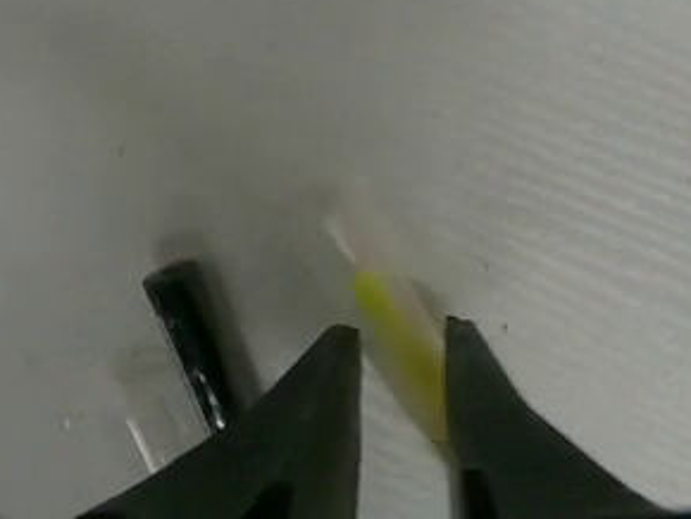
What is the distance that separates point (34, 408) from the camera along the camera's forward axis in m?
0.173

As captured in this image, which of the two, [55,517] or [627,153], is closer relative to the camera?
[627,153]

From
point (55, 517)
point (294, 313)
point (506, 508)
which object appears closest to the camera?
point (506, 508)

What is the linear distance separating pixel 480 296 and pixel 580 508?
0.265 ft

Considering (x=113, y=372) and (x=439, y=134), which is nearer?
(x=439, y=134)

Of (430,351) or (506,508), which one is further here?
(430,351)

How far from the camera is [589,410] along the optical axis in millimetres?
161

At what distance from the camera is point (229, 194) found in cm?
15.4

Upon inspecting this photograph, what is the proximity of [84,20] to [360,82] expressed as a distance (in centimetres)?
4.3

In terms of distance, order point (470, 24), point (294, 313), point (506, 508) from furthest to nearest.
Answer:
point (294, 313) > point (470, 24) > point (506, 508)

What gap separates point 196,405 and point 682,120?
0.301 ft

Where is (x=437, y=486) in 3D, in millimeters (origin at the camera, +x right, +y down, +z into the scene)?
(17, 41, 170)

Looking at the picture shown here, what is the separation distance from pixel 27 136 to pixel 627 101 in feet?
0.312

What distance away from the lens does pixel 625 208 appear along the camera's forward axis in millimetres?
147

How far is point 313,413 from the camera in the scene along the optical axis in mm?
105

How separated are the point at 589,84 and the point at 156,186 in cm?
7.1

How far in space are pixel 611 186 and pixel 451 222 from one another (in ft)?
0.086

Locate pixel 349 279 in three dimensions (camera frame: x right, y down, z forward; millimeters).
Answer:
(1, 3, 157)

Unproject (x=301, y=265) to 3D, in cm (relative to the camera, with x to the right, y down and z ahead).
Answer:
(-0.7, 0.1, 15.7)

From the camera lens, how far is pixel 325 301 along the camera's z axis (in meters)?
0.159

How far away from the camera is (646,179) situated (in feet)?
0.477

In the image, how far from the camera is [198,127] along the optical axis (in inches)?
5.95

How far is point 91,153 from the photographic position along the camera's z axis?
6.09 inches
